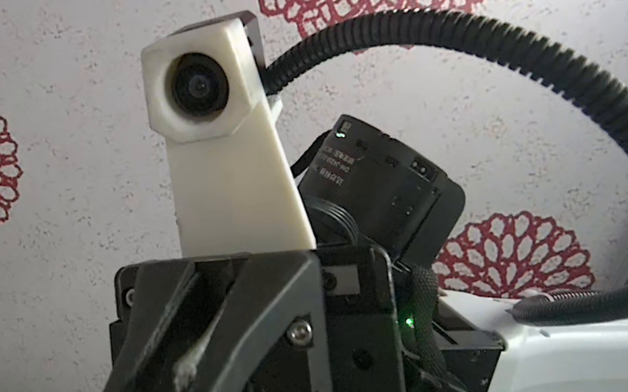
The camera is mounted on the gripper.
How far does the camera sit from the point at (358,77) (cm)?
65.6 centimetres
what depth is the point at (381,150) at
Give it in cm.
25.0 centimetres
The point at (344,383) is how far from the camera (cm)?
18.3 centimetres
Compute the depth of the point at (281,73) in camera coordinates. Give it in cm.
18.0 centimetres
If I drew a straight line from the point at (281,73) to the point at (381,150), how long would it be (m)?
0.082 metres
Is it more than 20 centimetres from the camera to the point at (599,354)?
yes
